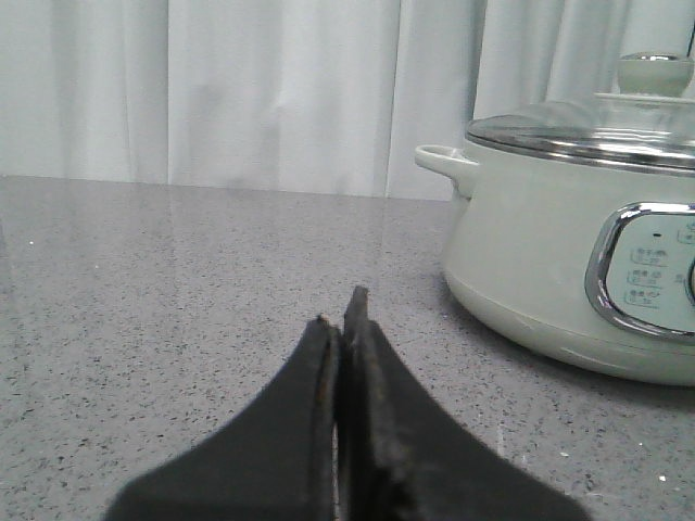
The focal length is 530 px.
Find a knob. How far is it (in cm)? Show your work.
Pixel: (654, 74)
Opposite edges: (653, 94), (656, 53)
Size in pixels = sqrt((656 - 653)**2 + (94 - 53)**2) = 41 px
Physical size ~ 2.6 cm
Distance from the camera = focal length * physical size / size in pixels = 530 * 2.6 / 41 = 33.6 cm
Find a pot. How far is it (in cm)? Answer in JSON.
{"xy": [565, 272], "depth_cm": 30.6}
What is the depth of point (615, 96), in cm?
35.9
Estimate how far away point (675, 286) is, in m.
0.28
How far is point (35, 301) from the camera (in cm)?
39.3
